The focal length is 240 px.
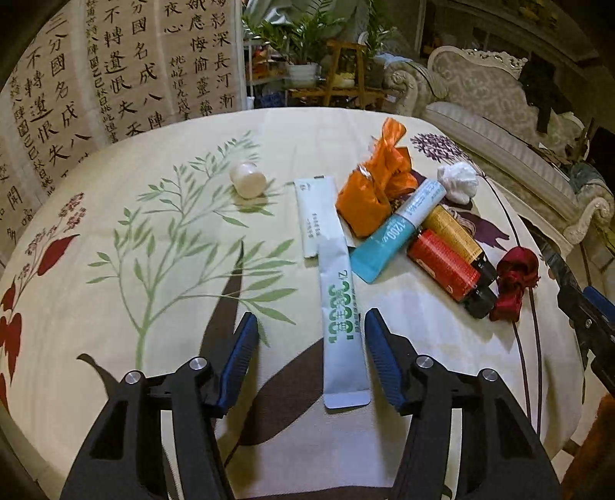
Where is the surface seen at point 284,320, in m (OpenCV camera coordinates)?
(-0.014, 0.034, 0.127)

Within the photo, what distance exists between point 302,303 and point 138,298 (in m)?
0.112

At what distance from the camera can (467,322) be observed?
125 millimetres

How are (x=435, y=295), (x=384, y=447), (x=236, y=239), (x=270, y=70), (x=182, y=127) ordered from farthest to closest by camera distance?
1. (x=270, y=70)
2. (x=182, y=127)
3. (x=236, y=239)
4. (x=435, y=295)
5. (x=384, y=447)

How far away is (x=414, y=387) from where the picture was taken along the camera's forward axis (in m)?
0.067

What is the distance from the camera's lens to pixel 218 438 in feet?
0.276

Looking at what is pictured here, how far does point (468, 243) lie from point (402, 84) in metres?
1.607

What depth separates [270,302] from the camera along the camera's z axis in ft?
0.438

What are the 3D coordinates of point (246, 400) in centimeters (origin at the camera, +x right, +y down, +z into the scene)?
(-3.1, 7.0, 9.9)

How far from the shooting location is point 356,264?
0.148 metres

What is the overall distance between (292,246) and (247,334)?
0.073 m

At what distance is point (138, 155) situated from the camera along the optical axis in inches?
10.44

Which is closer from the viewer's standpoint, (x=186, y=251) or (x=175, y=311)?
(x=175, y=311)

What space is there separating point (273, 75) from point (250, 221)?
1.336 metres

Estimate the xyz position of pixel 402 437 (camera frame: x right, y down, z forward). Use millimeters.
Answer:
(46, 90, 86)

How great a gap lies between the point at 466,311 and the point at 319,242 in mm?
110

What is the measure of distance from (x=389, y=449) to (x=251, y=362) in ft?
0.279

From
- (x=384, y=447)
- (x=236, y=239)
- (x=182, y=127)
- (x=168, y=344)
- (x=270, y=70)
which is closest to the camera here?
(x=384, y=447)

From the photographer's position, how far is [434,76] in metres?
1.180

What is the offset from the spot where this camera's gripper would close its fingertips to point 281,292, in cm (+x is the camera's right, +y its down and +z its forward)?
(-1.7, -1.5, 0.7)

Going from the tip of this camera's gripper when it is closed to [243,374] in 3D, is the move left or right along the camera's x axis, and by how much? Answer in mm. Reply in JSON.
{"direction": "left", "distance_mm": 28}

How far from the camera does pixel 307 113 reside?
0.334 metres

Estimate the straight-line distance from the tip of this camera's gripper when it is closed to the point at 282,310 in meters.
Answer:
0.016

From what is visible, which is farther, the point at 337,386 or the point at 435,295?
the point at 435,295

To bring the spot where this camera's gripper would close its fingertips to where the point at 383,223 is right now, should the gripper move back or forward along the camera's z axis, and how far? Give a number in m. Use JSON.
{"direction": "forward", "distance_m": 0.024}

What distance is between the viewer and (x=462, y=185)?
0.178 m

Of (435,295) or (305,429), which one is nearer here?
(305,429)
